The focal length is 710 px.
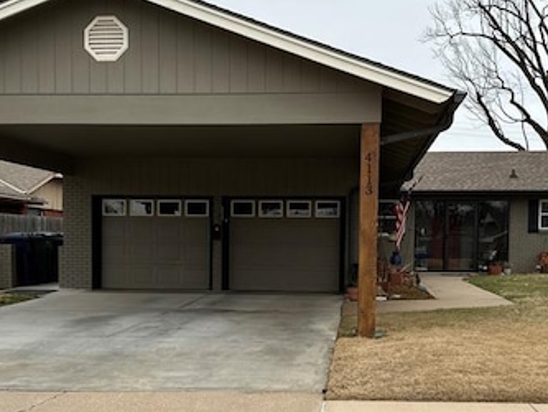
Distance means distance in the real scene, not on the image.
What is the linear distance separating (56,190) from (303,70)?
26.3 m

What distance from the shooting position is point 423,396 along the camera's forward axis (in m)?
5.90

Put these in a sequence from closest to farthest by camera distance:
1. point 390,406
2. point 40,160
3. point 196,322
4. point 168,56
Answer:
point 390,406, point 168,56, point 196,322, point 40,160

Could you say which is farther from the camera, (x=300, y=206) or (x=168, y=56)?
(x=300, y=206)

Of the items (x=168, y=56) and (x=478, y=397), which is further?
(x=168, y=56)

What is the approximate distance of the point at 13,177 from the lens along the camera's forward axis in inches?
1117

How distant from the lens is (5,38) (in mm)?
9224

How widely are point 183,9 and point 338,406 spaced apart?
5.24 metres

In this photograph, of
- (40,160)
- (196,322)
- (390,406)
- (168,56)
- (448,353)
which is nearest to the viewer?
(390,406)

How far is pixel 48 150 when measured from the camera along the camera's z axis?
1455 cm

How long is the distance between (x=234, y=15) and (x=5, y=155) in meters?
6.95

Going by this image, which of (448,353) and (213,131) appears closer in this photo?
(448,353)

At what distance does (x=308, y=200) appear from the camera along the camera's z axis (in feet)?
51.1

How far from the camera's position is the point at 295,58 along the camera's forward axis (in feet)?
29.2

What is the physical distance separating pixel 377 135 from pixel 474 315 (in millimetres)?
3595

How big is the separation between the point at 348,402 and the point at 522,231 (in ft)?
54.8

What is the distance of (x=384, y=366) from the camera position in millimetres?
6911

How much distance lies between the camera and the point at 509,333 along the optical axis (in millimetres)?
8815

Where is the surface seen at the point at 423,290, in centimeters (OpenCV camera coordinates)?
(314, 178, 1480)

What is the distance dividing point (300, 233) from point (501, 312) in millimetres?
5543

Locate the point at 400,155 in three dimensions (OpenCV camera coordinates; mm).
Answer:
(2306, -900, 13052)

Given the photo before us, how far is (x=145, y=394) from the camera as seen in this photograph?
614 cm

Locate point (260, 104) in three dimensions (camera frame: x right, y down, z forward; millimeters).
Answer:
(-160, -1239, 8949)
